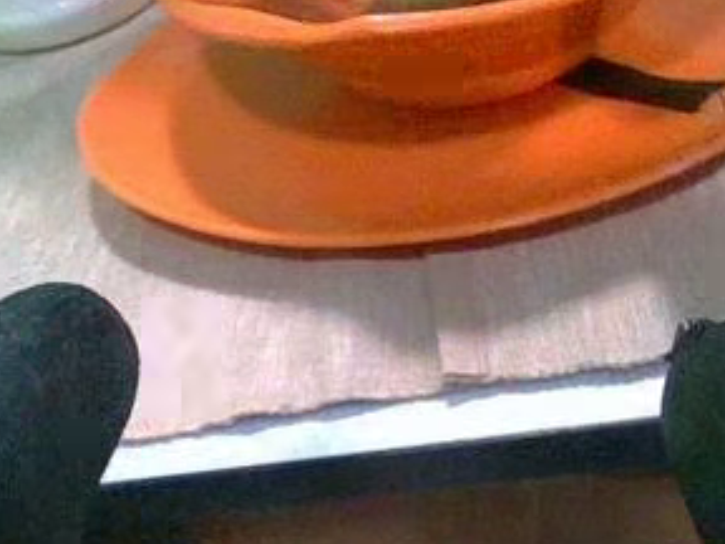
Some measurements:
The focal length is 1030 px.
the spot at pixel (643,81) depth from viewpoint - 29 cm.
depth gap the spot at pixel (371,49) vs the spot at pixel (23,311) - 16 cm.
depth order the spot at pixel (159,227) vs the orange bowl at (507,31) - farther - The spot at pixel (159,227).
